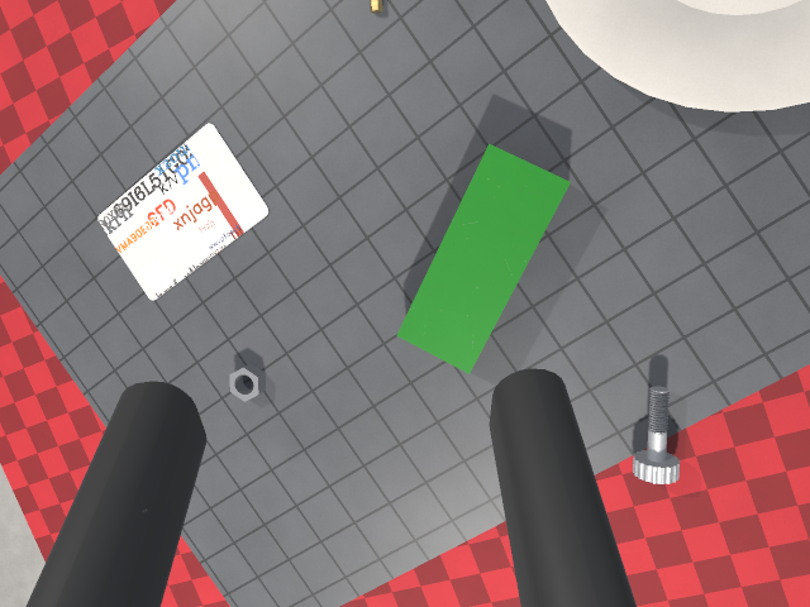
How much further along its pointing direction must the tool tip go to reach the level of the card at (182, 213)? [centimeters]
Roughly 19.7 cm.
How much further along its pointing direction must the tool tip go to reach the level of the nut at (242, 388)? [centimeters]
Roughly 14.4 cm.
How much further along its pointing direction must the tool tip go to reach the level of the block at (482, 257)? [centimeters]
Roughly 13.7 cm.
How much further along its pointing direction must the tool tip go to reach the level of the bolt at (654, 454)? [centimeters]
Roughly 8.4 cm.
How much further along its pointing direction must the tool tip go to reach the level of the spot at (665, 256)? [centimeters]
Roughly 13.7 cm.
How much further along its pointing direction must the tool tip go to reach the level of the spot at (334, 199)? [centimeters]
Roughly 18.3 cm.
